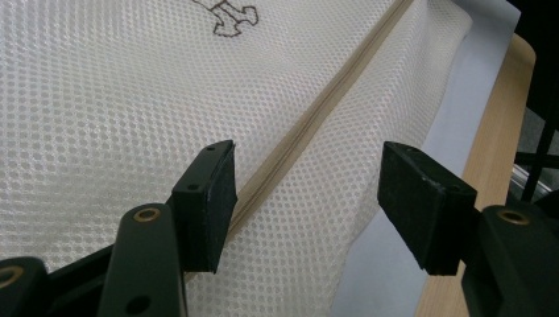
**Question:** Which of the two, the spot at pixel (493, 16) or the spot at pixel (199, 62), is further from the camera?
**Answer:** spot at pixel (493, 16)

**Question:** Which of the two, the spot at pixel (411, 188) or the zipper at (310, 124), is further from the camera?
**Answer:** zipper at (310, 124)

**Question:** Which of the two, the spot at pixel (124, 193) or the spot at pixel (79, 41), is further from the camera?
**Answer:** spot at pixel (79, 41)

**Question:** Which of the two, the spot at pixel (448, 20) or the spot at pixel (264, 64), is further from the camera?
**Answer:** spot at pixel (448, 20)

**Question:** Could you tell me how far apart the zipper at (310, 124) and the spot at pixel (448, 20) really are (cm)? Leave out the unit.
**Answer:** 19.9

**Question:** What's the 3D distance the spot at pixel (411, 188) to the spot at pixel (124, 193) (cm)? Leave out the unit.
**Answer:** 11.6

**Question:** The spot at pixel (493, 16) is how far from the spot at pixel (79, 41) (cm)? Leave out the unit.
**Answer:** 39.0

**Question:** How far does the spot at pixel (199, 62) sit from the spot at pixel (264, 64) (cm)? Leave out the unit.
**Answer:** 4.2

